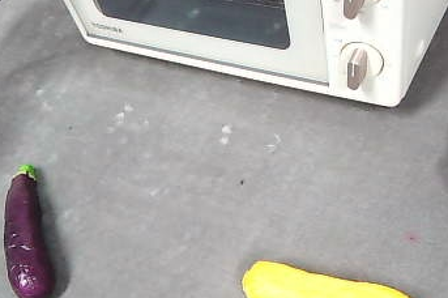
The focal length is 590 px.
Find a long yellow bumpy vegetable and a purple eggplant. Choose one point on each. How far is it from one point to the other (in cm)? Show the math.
Long yellow bumpy vegetable: pixel (280, 289), depth ≈ 44.7 cm
Purple eggplant: pixel (30, 272), depth ≈ 51.6 cm
Difference in the image plane ≈ 20.8 cm
Depth difference = 51.6 − 44.7 = 6.9 cm
Straight-line distance = √(difference in the image plane² + depth difference²) = √(20.8² + 6.9²) = 21.9 cm
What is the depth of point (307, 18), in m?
0.48
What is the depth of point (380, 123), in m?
0.55
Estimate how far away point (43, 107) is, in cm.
67.3
